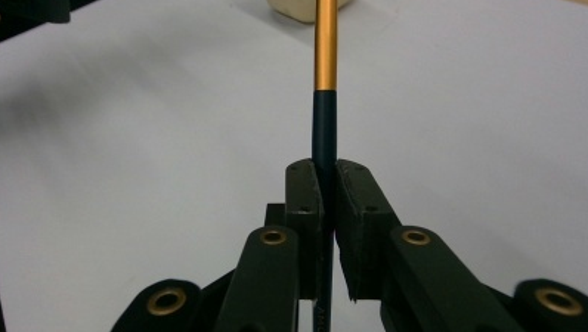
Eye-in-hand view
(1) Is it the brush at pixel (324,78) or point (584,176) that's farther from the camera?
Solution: point (584,176)
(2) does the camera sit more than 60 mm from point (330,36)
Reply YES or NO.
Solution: YES
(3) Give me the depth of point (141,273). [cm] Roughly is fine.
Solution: 20
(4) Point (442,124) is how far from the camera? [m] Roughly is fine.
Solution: 0.23
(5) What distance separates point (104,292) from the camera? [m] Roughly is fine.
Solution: 0.19
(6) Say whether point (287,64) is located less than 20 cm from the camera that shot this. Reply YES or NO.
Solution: NO
